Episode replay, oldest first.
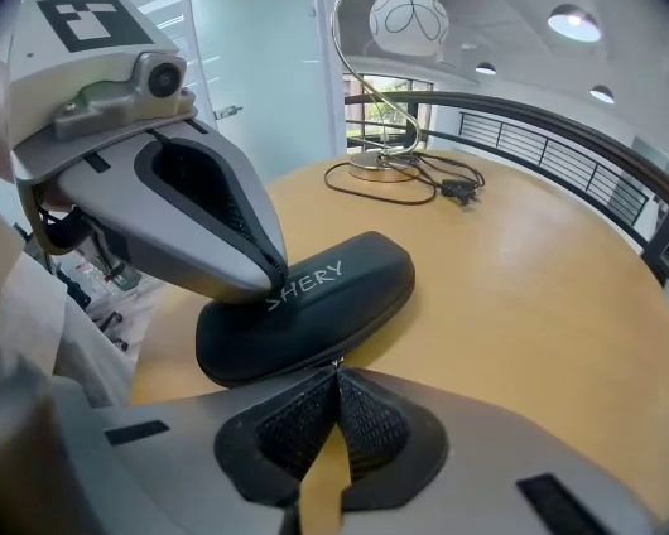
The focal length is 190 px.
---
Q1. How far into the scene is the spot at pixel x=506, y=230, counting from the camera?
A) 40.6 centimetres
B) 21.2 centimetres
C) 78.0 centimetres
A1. B

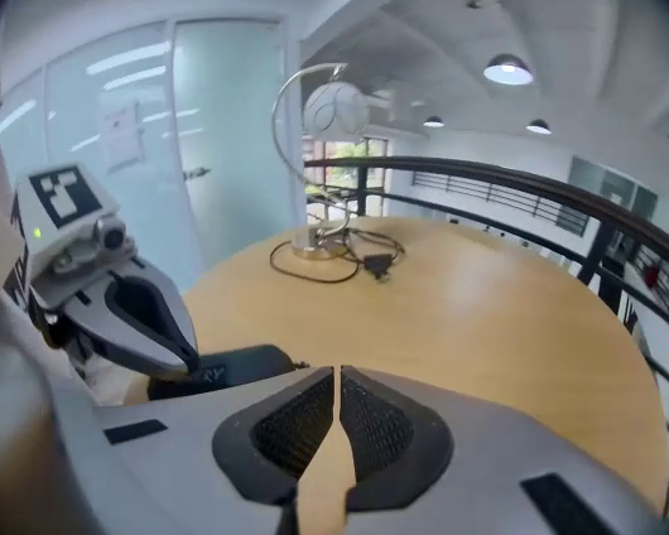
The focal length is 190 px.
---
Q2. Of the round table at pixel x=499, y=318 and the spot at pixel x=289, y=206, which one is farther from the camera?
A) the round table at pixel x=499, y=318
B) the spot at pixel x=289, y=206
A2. B

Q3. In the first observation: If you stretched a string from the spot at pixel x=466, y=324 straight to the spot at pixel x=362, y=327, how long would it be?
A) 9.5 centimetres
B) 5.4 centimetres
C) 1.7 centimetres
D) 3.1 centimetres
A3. A

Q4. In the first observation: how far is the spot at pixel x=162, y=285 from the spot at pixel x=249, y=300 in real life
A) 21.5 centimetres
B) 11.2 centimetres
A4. A

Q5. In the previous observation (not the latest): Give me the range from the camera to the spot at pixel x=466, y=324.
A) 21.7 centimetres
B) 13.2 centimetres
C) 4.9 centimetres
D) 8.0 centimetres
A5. B

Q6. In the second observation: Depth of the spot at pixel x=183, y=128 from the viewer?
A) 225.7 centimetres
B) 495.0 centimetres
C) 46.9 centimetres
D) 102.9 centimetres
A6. D

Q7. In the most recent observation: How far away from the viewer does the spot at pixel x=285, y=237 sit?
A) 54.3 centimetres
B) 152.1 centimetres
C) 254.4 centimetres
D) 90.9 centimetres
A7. A

